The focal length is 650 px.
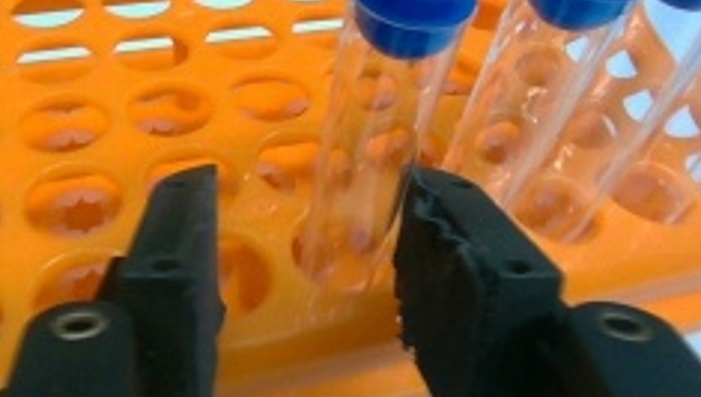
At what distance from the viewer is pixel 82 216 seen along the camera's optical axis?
0.400 feet

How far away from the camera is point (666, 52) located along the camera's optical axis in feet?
0.34

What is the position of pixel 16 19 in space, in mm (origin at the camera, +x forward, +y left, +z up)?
(155, 86, 46)

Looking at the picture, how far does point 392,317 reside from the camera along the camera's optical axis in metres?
0.11

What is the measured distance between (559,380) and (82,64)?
0.12 meters

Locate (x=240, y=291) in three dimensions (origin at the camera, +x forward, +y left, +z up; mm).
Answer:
(116, 20, -17)

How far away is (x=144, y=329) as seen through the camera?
0.232 ft

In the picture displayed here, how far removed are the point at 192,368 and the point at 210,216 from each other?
0.02 meters

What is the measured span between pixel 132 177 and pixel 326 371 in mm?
52

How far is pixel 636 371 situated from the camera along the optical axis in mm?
65

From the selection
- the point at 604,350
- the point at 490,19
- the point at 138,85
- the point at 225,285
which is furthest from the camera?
the point at 490,19

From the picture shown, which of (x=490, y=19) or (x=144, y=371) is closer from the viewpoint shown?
(x=144, y=371)

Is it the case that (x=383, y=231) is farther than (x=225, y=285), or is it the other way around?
(x=225, y=285)

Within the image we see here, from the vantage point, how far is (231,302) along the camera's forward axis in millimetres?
113

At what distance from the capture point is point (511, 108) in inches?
4.05

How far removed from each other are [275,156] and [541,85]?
5.7 cm

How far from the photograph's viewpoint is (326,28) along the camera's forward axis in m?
0.17
